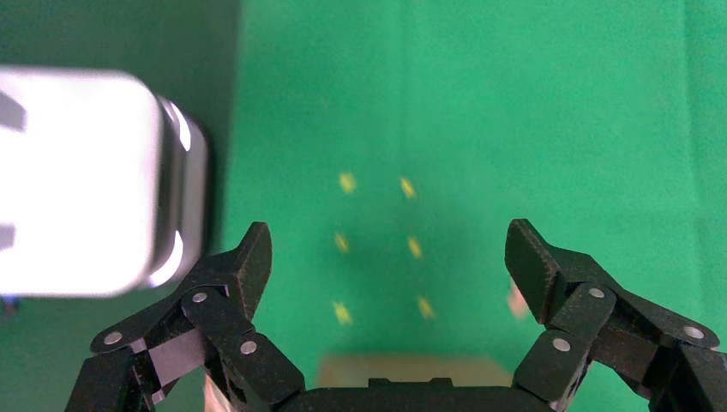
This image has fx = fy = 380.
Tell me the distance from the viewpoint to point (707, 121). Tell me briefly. The image puts point (707, 121) at a depth of 38.4 cm.
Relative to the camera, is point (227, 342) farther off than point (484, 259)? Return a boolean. False
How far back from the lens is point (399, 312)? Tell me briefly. Judging by eye, point (399, 312) is 37.4 cm from the camera.
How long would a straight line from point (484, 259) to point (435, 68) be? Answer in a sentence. Taking depth into account, point (484, 259) and point (435, 68) are 20.4 cm apart.
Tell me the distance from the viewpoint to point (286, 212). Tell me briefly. Point (286, 212) sits 38.0 cm from the camera.
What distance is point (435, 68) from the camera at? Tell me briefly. Point (435, 68) sits 39.0 cm from the camera.
